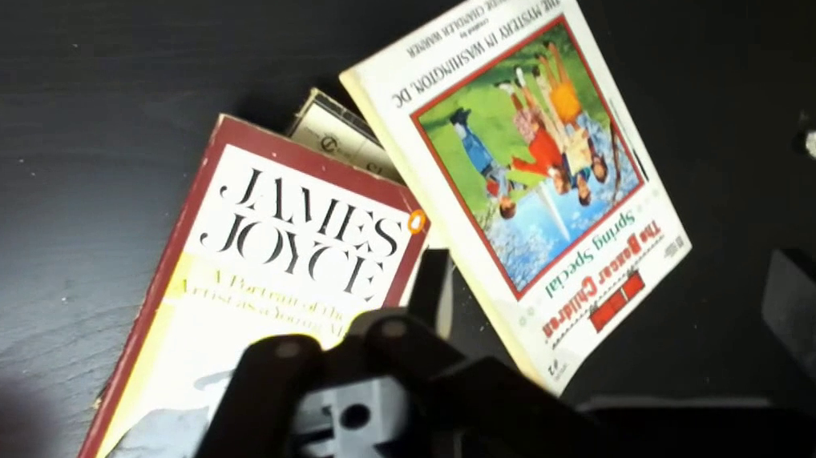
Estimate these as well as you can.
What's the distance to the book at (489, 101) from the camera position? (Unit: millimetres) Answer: around 283 millimetres
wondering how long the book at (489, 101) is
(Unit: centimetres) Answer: around 19.4 centimetres
